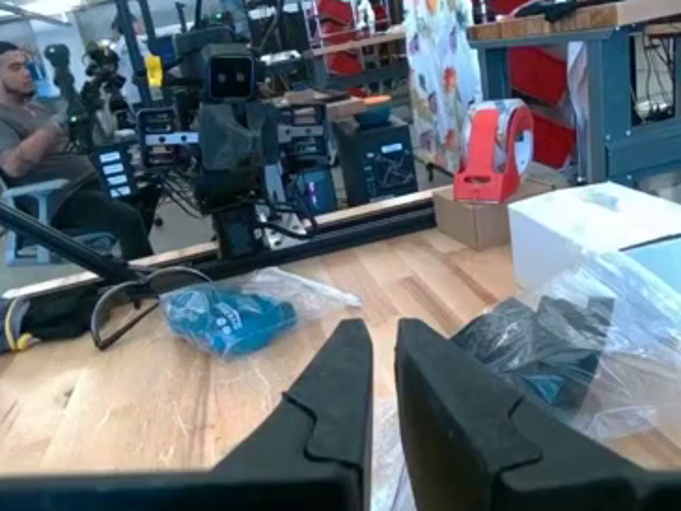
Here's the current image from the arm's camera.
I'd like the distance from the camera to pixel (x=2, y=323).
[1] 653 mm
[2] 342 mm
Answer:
[1]
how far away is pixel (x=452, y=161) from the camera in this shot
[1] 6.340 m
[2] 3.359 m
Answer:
[2]
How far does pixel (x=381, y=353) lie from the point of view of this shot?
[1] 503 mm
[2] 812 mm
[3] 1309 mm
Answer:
[1]
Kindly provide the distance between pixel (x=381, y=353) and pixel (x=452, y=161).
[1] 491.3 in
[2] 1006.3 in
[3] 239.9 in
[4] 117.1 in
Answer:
[4]
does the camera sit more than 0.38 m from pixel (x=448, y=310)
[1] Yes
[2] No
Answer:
[1]
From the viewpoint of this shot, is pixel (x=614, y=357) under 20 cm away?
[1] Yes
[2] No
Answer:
[2]
